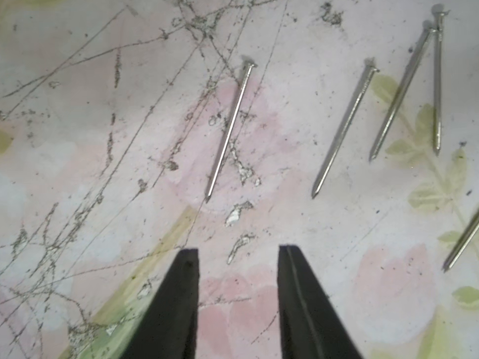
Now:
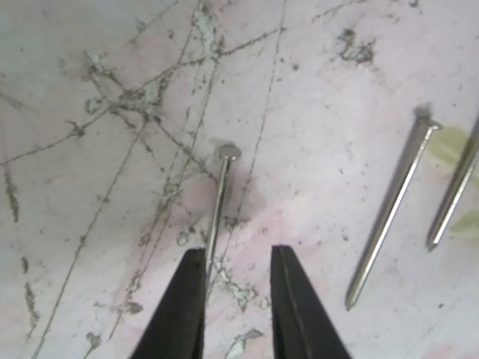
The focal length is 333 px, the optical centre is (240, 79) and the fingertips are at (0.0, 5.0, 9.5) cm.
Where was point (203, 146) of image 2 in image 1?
[234, 59]
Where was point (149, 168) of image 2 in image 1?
[201, 67]
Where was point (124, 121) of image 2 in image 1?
[192, 34]
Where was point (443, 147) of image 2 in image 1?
[381, 89]
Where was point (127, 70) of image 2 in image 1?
[199, 4]
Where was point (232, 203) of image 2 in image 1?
[246, 102]
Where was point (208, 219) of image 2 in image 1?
[230, 110]
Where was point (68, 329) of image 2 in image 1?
[127, 173]
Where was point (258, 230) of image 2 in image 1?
[260, 124]
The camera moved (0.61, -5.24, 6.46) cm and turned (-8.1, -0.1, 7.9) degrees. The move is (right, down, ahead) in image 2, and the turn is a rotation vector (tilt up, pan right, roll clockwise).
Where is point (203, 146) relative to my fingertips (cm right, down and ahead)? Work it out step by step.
In image 1: (234, 59)
Lens distortion: small
Corrected for the turn = (234, 59) rotated by (8.1, 0.1, -7.9) degrees = (228, 12)
Disparity in y = 12 - 146 = -134 px
Pixels from centre = 12 - 79 = -67 px
Depth = (focal length * move down - pixels from centre * move ahead) / disparity = (333 * (-5.24) - (-67) * 6.46) / (-134) = (-1744.92 - (-432.82)) / (-134) = -1312.1 / (-134) = 9.8 cm
Right of the camera: about -1.1 cm
Down from the camera: about 1.8 cm
From the fingertips = (right, down, depth) - fingertips = (-1.1, 1.8, 9.8) - (0.0, 5.0, 9.5) = (-1.1, -3.2, 0.3) cm
Between the fingers? no
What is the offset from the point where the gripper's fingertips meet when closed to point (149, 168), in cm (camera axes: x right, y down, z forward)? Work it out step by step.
In image 1: (201, 67)
Lens distortion: small
Corrected for the turn = (201, 67) rotated by (8.1, 0.1, -7.9) degrees = (196, 25)
Disparity in y = 25 - 168 = -143 px
Pixels from centre = 25 - 79 = -54 px
Depth = (focal length * move down - pixels from centre * move ahead) / disparity = (333 * (-5.24) - (-54) * 6.46) / (-143) = (-1744.92 - (-348.84)) / (-143) = -1396.08 / (-143) = 9.8 cm
Right of the camera: about -2.6 cm
Down from the camera: about 2.4 cm
From the fingertips = (right, down, depth) - fingertips = (-2.6, 2.4, 9.8) - (0.0, 5.0, 9.5) = (-2.6, -2.6, 0.3) cm
Between the fingers? no
